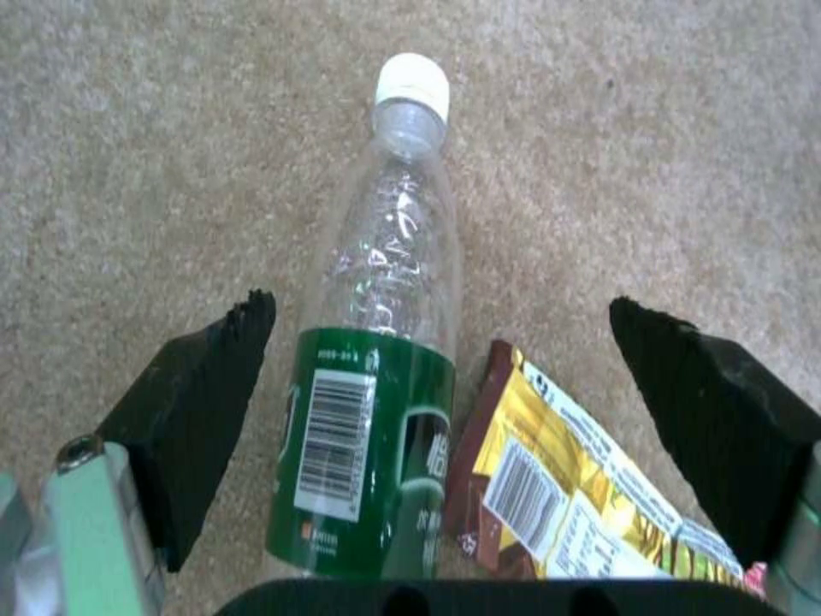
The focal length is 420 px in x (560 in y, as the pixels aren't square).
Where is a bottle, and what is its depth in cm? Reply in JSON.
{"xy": [363, 454], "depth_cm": 12.2}
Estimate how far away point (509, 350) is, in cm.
19.8
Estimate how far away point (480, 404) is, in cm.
18.5
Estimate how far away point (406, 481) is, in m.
0.12
